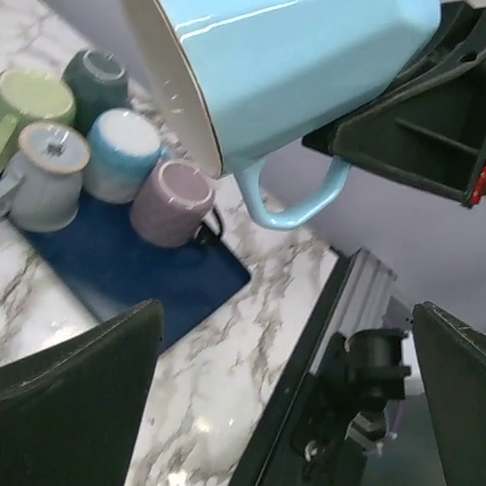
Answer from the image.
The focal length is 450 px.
Working left-to-right across the frame, which of the light blue faceted mug at 258,61 and the purple-based mug at 174,199 gets handled last, the purple-based mug at 174,199 or the light blue faceted mug at 258,61?

the light blue faceted mug

Does the light blue faceted mug at 258,61 fall short of being as close to the camera as the purple-based mug at 174,199?

no

Camera's view: is rightward or leftward the way to push the purple-based mug at 174,199 so it ends up touching the light blue faceted mug at 258,61?

rightward

Suppose the dark blue tray at 111,269 gets flicked horizontally so it crosses the whole picture before leaving. Does it go left or right?

right

Making a collage where they overlap and the real depth order is kept, which of the light blue faceted mug at 258,61 or the purple-based mug at 174,199 goes behind?

the purple-based mug

